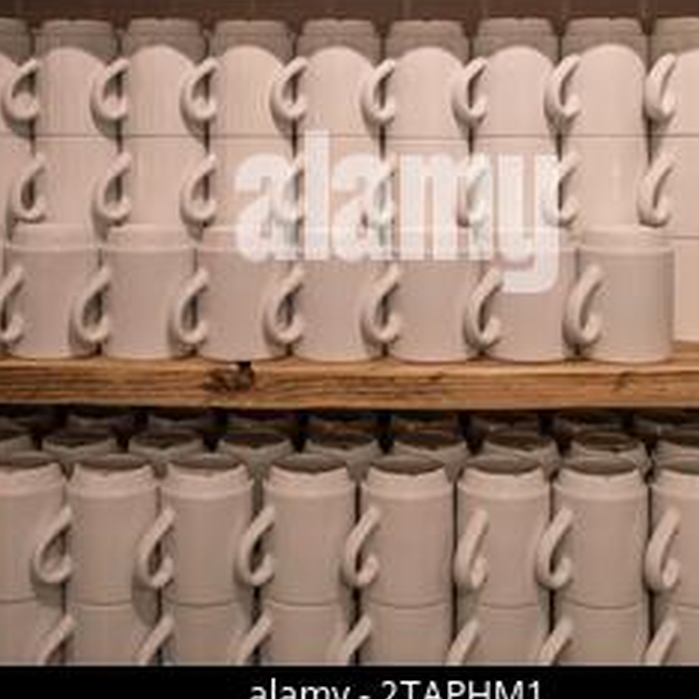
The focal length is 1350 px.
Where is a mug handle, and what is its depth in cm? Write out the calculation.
Pixel: (356, 551)
Edges: (353, 586), (371, 506)
Apparent span = sqrt((371 - 353)**2 + (586 - 506)**2) = 82 px
Physical span ~ 6.5 cm
Distance from the camera = focal length * physical span / apparent span = 1350 * 6.5 / 82 = 107.0 cm
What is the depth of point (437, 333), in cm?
106.8
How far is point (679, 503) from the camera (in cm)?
106.7
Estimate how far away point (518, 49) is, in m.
1.109
